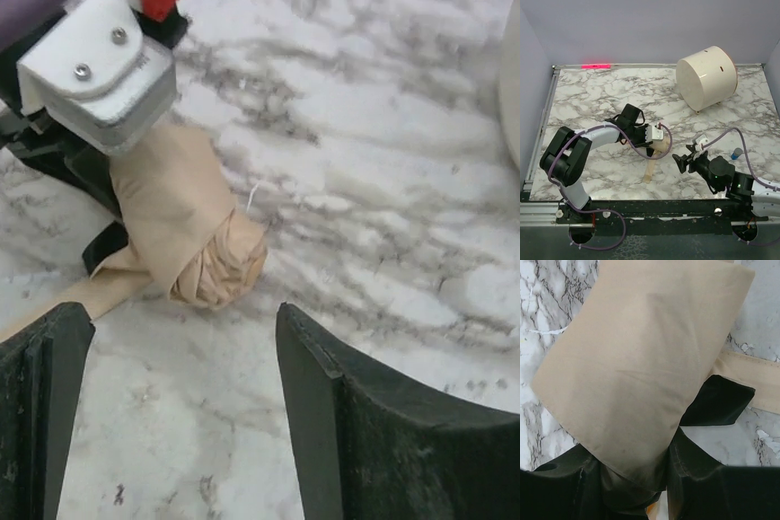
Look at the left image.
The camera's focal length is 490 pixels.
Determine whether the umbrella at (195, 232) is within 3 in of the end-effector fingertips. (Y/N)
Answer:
N.
